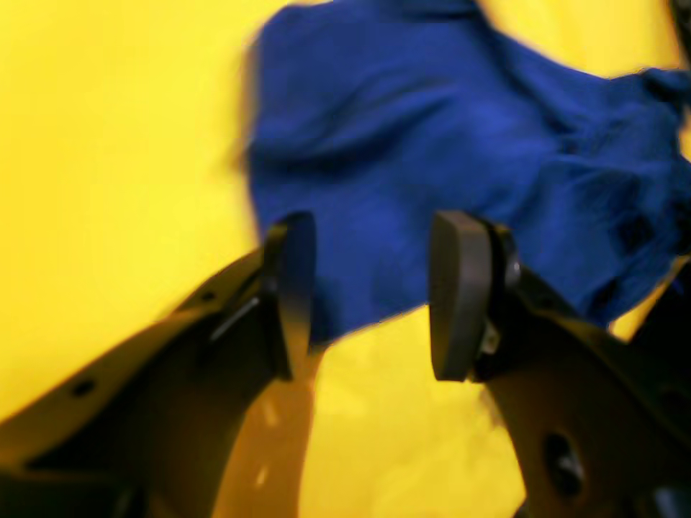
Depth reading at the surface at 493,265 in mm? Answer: 85 millimeters.
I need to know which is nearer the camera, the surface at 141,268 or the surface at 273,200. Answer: The surface at 141,268.
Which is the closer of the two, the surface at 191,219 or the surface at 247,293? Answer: The surface at 247,293.
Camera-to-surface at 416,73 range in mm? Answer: 203 millimeters.
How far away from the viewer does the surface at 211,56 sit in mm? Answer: 148 millimeters.
